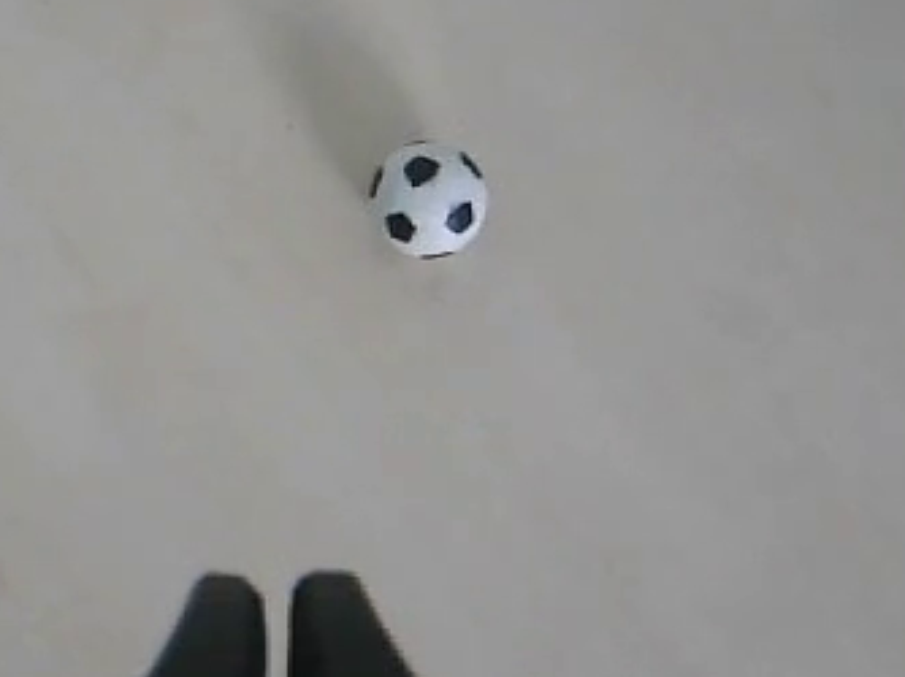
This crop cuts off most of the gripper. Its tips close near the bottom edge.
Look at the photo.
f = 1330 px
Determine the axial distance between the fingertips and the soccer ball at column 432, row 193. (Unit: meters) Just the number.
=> 0.277
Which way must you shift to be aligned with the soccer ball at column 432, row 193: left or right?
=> right
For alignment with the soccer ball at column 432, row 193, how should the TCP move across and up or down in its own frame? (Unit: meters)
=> 0.045 to the right and 0.032 down
